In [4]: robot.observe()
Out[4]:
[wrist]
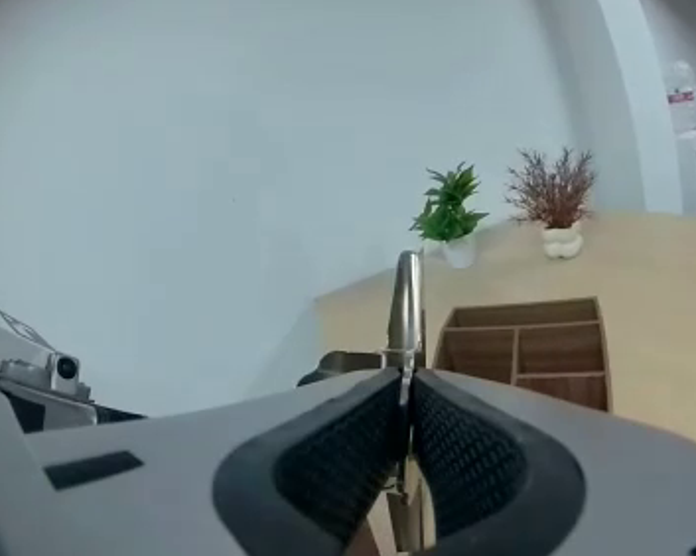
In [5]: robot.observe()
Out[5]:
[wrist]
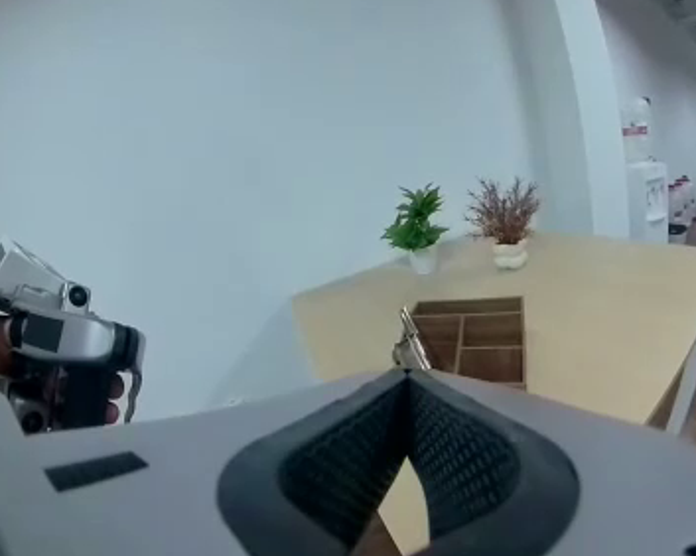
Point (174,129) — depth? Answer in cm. approx. 88.1 cm
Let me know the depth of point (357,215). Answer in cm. approx. 111.9 cm
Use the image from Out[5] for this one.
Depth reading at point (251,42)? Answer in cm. approx. 85.4 cm
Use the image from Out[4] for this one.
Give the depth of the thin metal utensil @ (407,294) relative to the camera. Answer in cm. approx. 14.2 cm
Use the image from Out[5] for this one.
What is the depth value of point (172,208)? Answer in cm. approx. 95.0 cm
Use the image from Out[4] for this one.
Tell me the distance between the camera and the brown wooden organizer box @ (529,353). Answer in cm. approx. 30.8 cm
